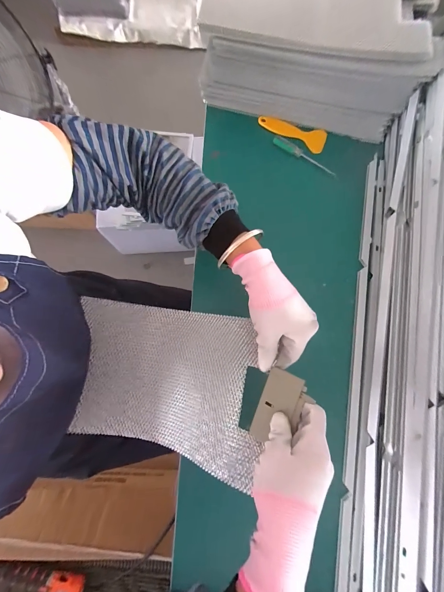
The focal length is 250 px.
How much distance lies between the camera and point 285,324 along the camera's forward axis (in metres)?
0.273

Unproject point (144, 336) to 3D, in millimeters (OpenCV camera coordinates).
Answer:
(-125, 65, 406)

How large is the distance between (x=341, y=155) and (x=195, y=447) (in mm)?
543

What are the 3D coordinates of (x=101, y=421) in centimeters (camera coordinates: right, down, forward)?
(-18.2, 19.0, 37.9)

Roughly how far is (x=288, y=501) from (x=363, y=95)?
0.585 metres

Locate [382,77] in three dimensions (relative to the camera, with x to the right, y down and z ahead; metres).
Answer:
(0.255, -0.348, 0.400)

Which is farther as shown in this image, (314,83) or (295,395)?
(314,83)

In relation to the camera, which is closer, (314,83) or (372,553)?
(372,553)

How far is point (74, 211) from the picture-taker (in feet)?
0.882

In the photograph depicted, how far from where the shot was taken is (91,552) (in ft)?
1.651

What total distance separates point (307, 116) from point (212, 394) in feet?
1.700

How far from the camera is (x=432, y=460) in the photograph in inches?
11.65

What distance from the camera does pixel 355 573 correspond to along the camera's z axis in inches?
13.16

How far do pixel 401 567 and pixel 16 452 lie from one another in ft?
1.490

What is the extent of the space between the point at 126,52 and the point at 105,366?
90.47 inches

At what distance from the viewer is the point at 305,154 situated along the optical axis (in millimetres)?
460

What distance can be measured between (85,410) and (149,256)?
101.7 cm

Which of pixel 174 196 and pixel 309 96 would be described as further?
pixel 309 96

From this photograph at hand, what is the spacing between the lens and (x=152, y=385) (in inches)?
15.41

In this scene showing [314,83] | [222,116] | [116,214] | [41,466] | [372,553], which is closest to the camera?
[41,466]

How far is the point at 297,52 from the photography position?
0.384m

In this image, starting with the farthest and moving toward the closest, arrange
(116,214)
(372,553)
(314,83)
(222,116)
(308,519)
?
(116,214), (222,116), (314,83), (372,553), (308,519)

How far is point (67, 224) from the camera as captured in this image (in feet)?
4.239
